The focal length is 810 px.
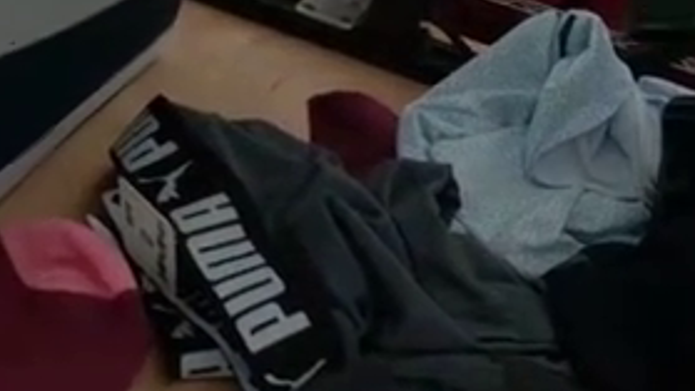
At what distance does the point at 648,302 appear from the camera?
0.344 meters

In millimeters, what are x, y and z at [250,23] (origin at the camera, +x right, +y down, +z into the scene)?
(-77, -137, 666)

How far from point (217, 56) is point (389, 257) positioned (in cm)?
31.5

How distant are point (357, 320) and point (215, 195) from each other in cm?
8.1

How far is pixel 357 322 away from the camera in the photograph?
311mm

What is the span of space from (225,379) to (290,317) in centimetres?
3.9

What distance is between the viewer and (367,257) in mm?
326

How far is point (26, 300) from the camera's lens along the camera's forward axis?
0.300m

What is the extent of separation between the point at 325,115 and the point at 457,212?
11.1 centimetres

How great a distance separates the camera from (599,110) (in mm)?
460

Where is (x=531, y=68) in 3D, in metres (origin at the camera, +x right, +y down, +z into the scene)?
(0.107, -0.073, 0.470)

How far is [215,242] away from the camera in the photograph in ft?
1.053

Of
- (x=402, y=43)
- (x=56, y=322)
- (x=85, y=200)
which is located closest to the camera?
(x=56, y=322)

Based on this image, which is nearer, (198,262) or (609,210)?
(198,262)

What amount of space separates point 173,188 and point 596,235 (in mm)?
217

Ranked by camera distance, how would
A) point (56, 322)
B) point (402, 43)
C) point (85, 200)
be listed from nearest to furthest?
point (56, 322)
point (85, 200)
point (402, 43)

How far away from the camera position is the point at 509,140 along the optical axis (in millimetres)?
451

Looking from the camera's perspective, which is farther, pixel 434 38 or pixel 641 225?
pixel 434 38

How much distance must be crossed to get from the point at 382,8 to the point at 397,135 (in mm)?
269

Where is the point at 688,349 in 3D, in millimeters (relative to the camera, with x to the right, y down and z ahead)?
(137, 62, 312)

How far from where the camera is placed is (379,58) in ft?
2.226

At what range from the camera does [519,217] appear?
1.357 feet
